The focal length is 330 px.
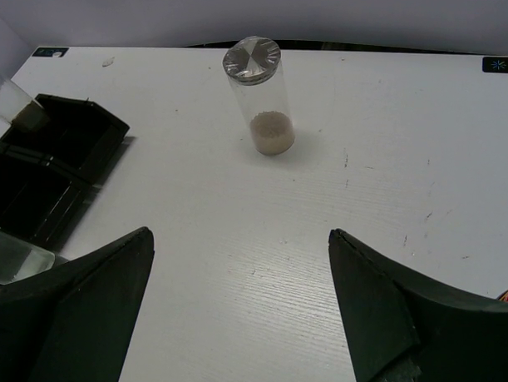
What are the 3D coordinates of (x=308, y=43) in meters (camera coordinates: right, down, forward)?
(0.105, -0.283, 0.629)

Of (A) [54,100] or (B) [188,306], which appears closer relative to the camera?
(B) [188,306]

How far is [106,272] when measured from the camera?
4.02 inches

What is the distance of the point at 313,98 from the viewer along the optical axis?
1.742 feet

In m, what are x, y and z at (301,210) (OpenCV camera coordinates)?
(0.063, 0.027, 0.434)

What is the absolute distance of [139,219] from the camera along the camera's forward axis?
0.490 metres

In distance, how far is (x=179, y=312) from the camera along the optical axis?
1.322 ft

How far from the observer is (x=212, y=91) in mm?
595

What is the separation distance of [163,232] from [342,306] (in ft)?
1.252

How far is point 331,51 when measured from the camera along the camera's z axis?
22.60 inches

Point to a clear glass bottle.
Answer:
(7,100)

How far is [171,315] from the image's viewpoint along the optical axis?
1.325 ft

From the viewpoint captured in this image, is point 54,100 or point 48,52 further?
point 48,52

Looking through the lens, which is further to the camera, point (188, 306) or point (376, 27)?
point (376, 27)

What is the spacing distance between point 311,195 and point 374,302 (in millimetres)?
354

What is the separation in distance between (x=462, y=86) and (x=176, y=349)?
0.531m

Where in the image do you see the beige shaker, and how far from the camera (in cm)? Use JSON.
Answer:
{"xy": [259, 94], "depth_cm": 39.2}

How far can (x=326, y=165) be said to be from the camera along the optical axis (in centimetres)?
46.0

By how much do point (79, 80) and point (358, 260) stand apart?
0.786 metres
